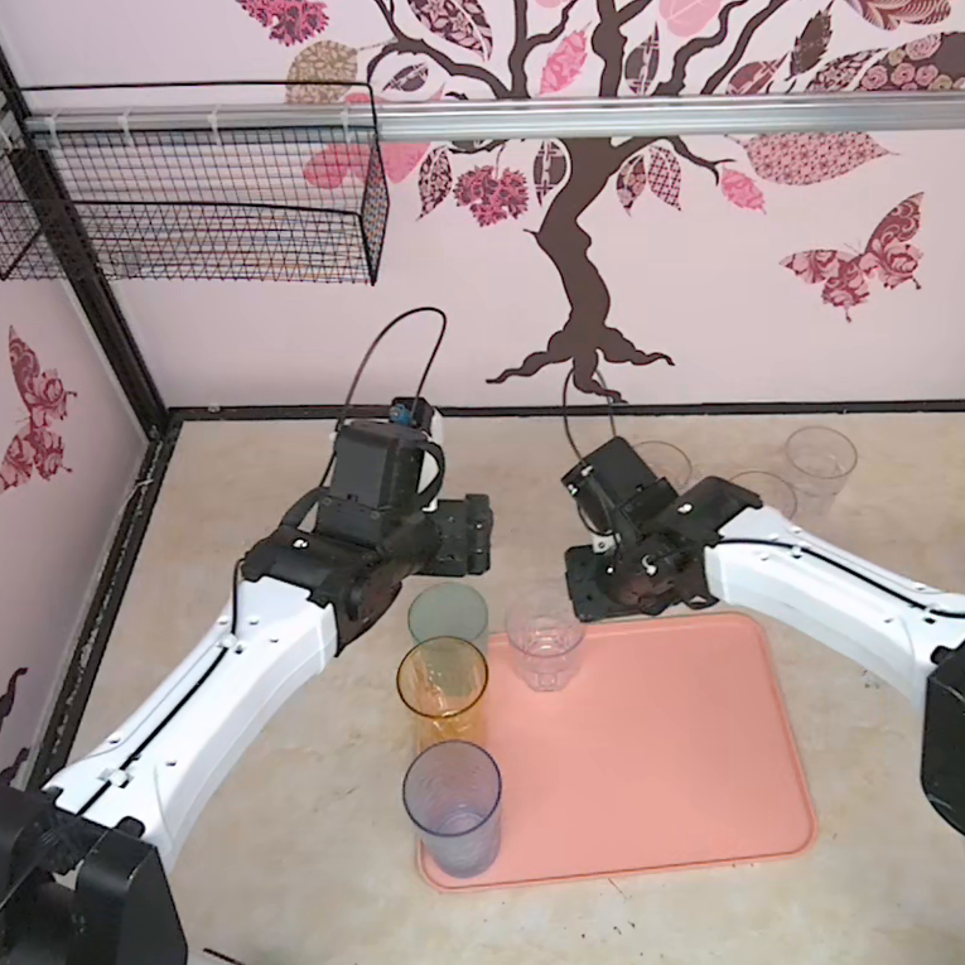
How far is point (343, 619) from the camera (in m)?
0.587
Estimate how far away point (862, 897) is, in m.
0.847
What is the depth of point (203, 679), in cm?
50.4
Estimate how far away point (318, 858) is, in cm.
86.7
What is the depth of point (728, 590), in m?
0.647
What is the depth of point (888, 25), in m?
0.899
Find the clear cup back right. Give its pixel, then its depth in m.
(814, 464), 1.127 m
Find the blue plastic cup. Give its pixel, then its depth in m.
(453, 787), 0.803 m
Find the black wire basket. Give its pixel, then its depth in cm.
(95, 184), 96.1 cm
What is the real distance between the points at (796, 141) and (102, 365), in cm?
87.3
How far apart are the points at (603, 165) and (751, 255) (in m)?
0.218
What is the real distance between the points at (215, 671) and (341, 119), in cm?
62.6
